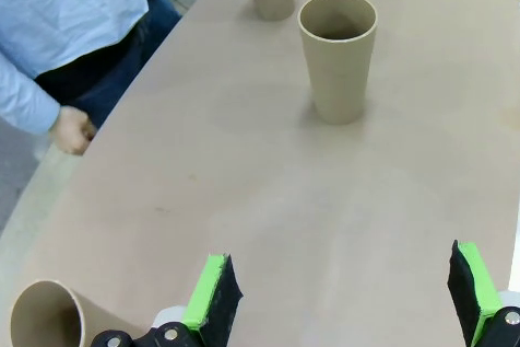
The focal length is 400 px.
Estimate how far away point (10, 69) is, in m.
0.521
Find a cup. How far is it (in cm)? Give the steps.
Location: (337, 21)
Edges: (306, 58), (370, 58)
Size in pixels = 370 - 306 = 64 px
Physical size ≈ 7.2 cm
Distance from the camera = focal length * physical size / size in pixels = 400 * 7.2 / 64 = 45.0 cm
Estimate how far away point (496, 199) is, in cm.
45.0
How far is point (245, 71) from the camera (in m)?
0.600
